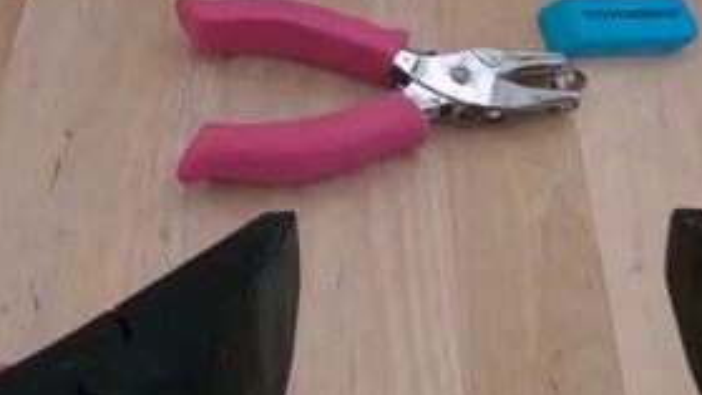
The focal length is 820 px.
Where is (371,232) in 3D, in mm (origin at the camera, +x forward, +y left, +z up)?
(243, -6, -10)

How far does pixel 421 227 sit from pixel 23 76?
12.9 centimetres

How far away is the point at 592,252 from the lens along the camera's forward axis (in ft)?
0.822

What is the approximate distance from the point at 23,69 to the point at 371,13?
11.4 centimetres

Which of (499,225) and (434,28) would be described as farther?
(434,28)

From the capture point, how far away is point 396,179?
0.253 meters

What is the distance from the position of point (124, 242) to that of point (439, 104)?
0.101 meters

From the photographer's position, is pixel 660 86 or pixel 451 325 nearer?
pixel 451 325

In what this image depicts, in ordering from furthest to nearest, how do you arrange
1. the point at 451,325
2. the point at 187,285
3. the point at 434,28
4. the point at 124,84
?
1. the point at 434,28
2. the point at 124,84
3. the point at 451,325
4. the point at 187,285

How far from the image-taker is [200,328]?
0.075m

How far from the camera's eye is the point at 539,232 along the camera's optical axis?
25.1 cm

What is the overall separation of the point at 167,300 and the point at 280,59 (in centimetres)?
19.6

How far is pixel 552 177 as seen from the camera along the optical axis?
10.31 inches

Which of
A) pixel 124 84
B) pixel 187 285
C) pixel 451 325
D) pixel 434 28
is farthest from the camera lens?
pixel 434 28

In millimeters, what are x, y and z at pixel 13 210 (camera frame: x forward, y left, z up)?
(232, 92, -3)

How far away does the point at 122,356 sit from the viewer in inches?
2.74

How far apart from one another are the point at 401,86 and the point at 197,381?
19.7cm

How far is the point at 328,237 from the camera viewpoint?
0.789 ft

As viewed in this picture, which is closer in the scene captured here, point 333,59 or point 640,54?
point 333,59

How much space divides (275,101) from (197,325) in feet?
0.625

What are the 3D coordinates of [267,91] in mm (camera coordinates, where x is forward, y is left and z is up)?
(262, 26, 34)

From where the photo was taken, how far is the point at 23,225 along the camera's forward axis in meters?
0.229

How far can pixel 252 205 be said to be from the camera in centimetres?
24.2
